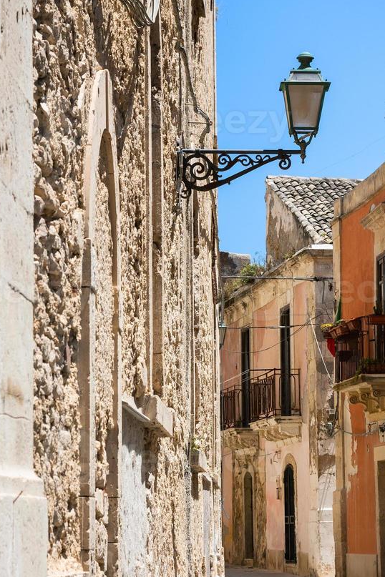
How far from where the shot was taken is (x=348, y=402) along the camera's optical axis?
953 inches

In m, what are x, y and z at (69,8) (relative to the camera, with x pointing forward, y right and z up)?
(3.84, -0.41, 0.94)

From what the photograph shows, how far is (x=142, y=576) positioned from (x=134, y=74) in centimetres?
252

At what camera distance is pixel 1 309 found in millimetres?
2428

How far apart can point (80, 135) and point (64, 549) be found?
1.44 meters

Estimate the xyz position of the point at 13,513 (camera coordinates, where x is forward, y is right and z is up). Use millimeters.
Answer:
(2381, -372, -468)

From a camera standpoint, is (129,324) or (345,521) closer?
(129,324)

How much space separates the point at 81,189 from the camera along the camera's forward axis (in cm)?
405

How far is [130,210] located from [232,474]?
29.8 meters

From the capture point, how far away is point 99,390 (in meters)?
4.36

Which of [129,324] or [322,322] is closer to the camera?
[129,324]

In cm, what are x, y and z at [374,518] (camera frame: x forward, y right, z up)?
(2198, 351, -442)

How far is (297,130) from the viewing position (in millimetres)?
8953

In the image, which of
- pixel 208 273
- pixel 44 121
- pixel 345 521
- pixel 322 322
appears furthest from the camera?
pixel 322 322

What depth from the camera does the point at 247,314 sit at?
34.5 metres

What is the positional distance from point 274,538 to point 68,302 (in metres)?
27.5

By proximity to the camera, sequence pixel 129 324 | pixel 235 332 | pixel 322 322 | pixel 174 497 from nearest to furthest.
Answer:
pixel 129 324, pixel 174 497, pixel 322 322, pixel 235 332

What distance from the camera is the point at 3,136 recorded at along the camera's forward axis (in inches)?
98.8

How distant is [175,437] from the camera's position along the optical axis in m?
7.93

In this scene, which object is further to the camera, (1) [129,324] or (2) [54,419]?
(1) [129,324]

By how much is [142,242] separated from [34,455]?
3217 mm

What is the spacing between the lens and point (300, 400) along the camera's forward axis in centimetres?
2874

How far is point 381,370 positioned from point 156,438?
15.3 metres
